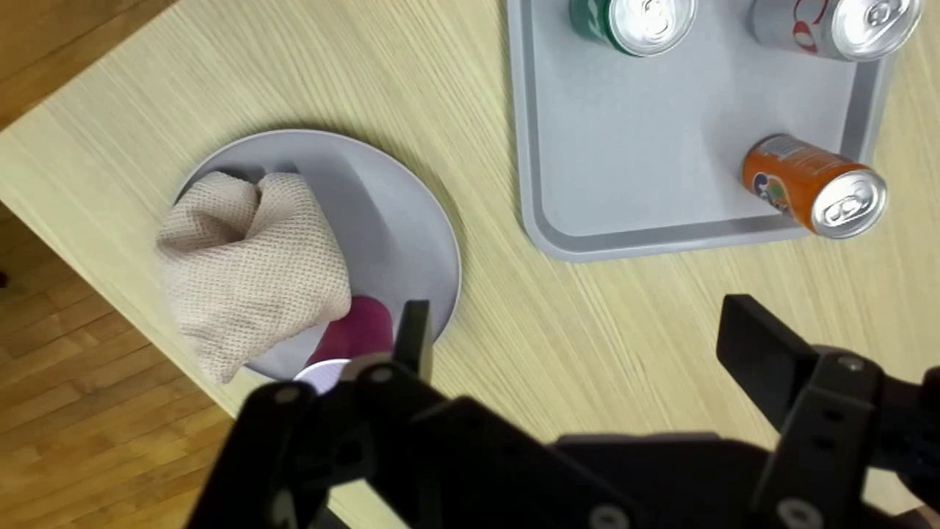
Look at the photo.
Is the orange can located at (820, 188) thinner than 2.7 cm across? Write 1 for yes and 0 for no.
0
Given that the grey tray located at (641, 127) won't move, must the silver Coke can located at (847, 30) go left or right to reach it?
Left
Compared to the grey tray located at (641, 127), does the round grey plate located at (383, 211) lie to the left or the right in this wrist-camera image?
Left
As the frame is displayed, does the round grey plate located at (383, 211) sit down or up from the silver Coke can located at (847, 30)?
Down
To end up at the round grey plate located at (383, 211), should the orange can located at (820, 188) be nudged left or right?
Left
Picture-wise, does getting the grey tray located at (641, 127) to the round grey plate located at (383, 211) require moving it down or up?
Down
